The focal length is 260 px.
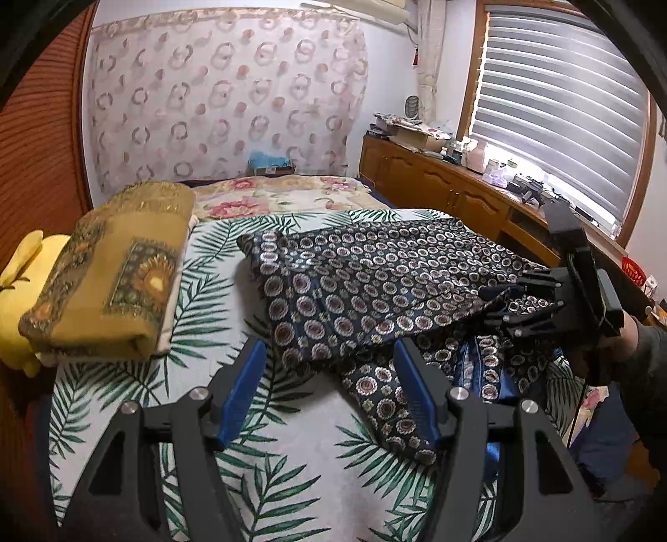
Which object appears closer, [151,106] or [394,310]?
[394,310]

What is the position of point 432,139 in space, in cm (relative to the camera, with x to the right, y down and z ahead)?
(74.1, -100.2, 157.8)

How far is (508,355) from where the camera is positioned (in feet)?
0.634

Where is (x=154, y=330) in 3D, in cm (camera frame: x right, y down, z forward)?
(-14.1, 4.3, 16.6)

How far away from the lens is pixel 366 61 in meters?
1.636

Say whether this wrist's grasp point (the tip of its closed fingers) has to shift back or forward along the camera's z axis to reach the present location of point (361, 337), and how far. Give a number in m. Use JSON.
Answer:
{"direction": "forward", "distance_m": 0.059}

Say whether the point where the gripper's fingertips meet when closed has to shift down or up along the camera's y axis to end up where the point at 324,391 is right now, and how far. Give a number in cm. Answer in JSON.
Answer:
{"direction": "down", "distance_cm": 5.5}

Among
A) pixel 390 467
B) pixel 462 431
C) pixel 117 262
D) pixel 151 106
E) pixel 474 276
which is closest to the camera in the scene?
pixel 462 431

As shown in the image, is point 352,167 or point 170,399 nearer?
point 170,399

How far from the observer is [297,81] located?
160.1 cm

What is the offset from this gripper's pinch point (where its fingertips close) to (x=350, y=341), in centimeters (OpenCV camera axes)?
(1.5, 1.3, 5.4)

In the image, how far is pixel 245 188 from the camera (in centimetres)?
123.6

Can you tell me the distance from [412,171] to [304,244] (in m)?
1.711

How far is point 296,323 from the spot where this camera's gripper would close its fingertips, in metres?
0.057

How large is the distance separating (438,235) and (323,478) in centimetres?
38.0

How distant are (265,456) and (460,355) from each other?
18.1 cm

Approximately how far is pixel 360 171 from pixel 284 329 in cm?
243.7

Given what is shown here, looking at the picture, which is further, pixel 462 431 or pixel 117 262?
pixel 117 262

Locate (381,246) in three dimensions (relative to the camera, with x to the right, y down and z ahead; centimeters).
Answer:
(7.1, -4.3, 35.3)

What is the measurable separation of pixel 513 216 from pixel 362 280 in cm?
136.9

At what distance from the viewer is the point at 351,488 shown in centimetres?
12.6

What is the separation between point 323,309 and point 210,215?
3.200 feet

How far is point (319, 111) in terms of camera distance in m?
1.818

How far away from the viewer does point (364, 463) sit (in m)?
0.142

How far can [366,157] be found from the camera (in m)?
2.205

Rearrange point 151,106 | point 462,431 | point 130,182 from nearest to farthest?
point 462,431
point 151,106
point 130,182

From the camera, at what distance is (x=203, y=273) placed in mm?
273
